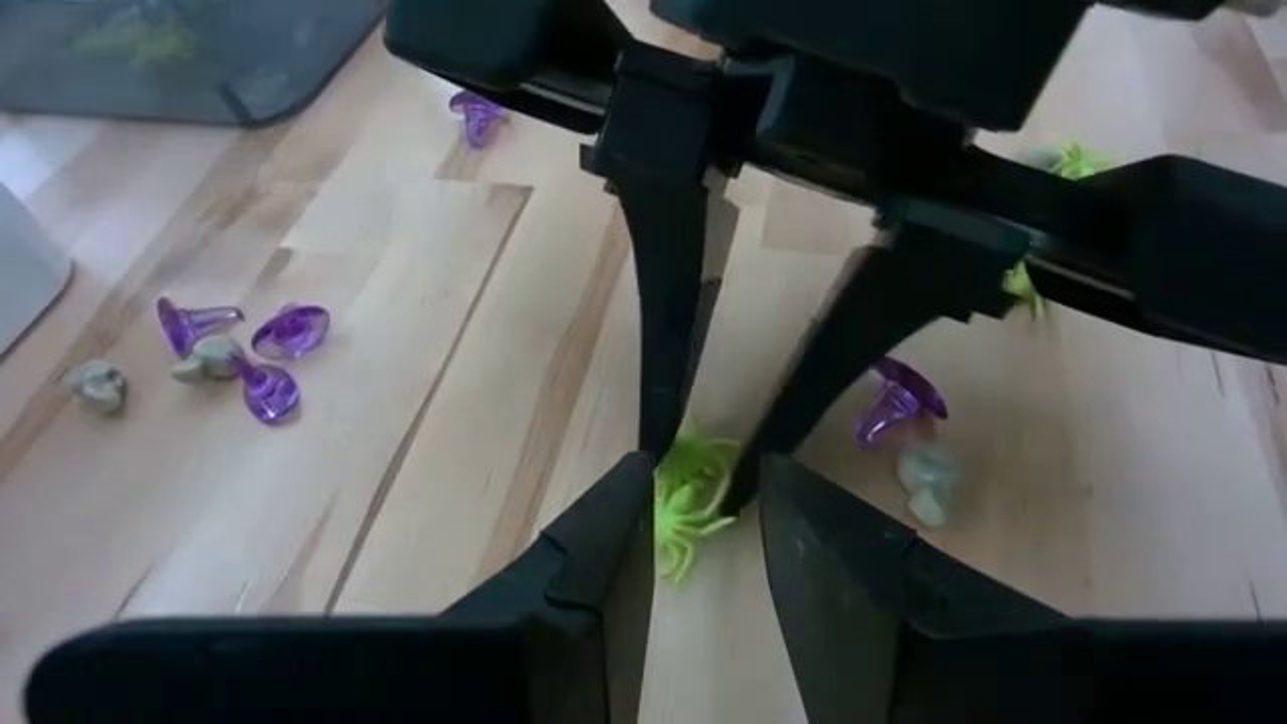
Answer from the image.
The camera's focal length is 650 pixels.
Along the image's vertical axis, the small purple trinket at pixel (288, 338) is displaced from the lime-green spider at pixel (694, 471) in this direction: up.
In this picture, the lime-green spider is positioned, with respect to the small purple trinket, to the right.
